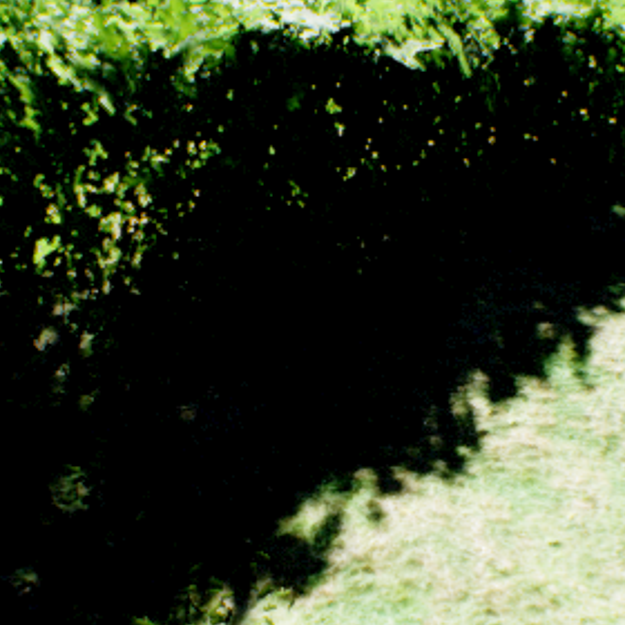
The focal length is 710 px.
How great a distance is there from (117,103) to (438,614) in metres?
3.38

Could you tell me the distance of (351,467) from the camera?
469 cm

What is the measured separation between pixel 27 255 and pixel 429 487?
2960mm

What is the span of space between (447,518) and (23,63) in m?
3.56

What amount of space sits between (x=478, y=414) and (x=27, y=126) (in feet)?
11.9

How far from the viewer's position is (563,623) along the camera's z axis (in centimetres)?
366

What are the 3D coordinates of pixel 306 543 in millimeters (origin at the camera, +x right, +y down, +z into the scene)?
(-28, 1390, 4108)

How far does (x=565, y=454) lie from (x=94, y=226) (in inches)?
142

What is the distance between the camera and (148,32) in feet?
16.3

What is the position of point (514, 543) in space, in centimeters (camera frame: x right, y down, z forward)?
(123, 142, 417)

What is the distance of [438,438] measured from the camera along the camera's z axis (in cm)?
509

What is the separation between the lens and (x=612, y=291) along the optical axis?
6.89 m

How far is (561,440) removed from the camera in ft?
16.9

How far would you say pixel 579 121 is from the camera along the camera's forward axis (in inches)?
354

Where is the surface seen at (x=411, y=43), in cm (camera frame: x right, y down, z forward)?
(80, -208, 591)

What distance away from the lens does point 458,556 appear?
4.03 meters

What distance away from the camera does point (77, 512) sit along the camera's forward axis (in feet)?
14.1
